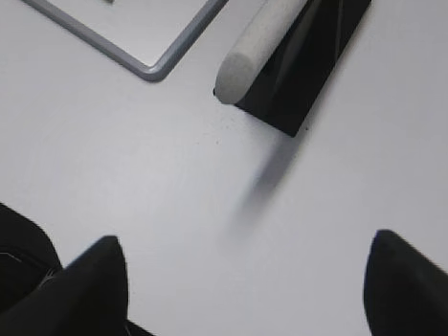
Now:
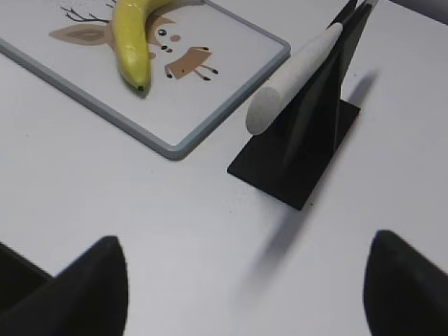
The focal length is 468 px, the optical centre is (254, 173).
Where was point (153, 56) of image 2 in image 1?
out of view
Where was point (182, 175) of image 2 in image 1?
[162, 102]
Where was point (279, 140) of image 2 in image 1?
[264, 76]
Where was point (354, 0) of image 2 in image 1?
out of view
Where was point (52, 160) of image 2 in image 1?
[17, 91]
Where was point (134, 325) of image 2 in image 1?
hidden
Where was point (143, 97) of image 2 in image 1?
[109, 1]
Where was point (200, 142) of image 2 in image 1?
[181, 56]
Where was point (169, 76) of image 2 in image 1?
out of view
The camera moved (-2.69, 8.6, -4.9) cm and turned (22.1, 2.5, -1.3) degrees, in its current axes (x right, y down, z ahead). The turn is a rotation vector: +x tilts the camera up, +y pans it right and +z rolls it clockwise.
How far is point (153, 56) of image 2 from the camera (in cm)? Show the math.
Same point in image 1: out of view, so can't triangulate
Depth ≈ 50.6 cm
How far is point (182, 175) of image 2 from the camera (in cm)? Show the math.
Same point in image 1: (162, 102)
Lens distortion: small
Corrected for the turn = (162, 102) rotated by (-22.1, -2.5, 1.3) degrees = (138, 283)
Parallax in y = 283 - 175 = 108 px
Pixels from centre = 283 - 173 = 110 px
Depth = (focal length · move down - pixels from centre · move ahead) / parallax = (468 · 8.6 - 110 · (-4.9)) / 108 = (4024.8 - (-539)) / 108 = 4563.8 / 108 = 42.3 cm
